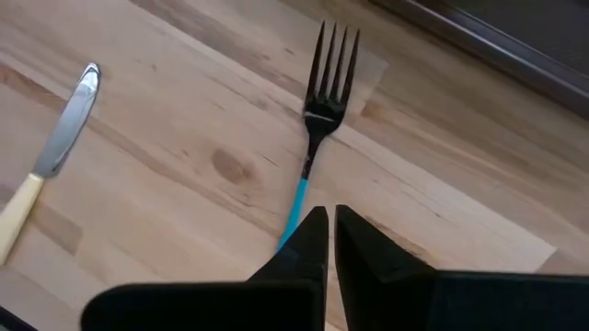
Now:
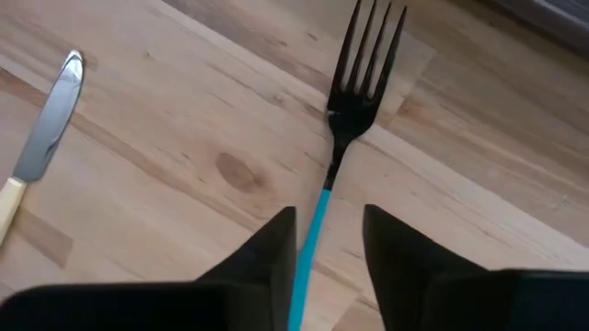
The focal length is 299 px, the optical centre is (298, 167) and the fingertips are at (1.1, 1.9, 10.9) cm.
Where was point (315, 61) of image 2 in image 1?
[292, 71]
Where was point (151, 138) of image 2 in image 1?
[155, 137]
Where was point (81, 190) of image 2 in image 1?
[93, 184]
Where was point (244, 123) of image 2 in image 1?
[234, 124]
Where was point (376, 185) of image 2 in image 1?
[345, 174]
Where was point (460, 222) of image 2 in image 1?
[416, 205]
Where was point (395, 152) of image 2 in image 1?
[359, 146]
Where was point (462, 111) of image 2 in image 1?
[412, 112]
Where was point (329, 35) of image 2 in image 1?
[303, 50]
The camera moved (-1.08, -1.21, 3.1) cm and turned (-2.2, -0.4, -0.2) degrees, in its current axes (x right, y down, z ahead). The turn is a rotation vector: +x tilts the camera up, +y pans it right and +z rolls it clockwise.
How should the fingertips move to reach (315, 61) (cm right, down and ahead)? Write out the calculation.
Match in image 1: (292, 71)
Lens distortion: small
Corrected for the turn = (292, 71) rotated by (2.2, 0.4, 0.2) degrees = (294, 58)
Parallax in x = 294 − 315 = -21 px
Pixels from centre = 294 − 298 = -4 px
Depth = (focal length × move right − pixels from centre × move ahead) ÷ parallax = (299 × (-1.08) − (-4) × 3.1) ÷ (-21) = (-322.92 − (-12.4)) ÷ (-21) = -310.52 ÷ (-21) = 14.8 cm
Right of the camera = (x − centre x) × depth ÷ focal length = (315 − 298) × 14.8 ÷ 299 = 0.8 cm
Down from the camera = (y − centre y) × depth ÷ focal length = (61 − 167) × 14.8 ÷ 299 = -5.2 cm
Offset = (right, down, depth) − fingertips = (0.8, -5.2, 14.8) − (1.1, 1.9, 10.9) = (-0.3, -7.1, 3.9) cm
If I closed now, would that point be between the fingertips? no
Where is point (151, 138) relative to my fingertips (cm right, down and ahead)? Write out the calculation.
Match in image 1: (155, 137)
Lens distortion: small
Corrected for the turn = (155, 137) rotated by (2.2, 0.4, 0.2) degrees = (157, 125)
Parallax in y = 125 − 138 = -13 px
Pixels from centre = 125 − 167 = -42 px
Depth = (focal length × move down − pixels from centre × move ahead) ÷ parallax = (299 × (-1.21) − (-42) × 3.1) ÷ (-13) = (-361.79 − (-130.2)) ÷ (-13) = -231.59 ÷ (-13) = 17.8 cm
Right of the camera ≈ -8.9 cm
Down from the camera ≈ -1.7 cm
Offset = (right, down, depth) − fingertips = (-8.9, -1.7, 17.8) − (1.1, 1.9, 10.9) = (-10.0, -3.6, 6.9) cm
If I closed now, would that point be between the fingertips? no
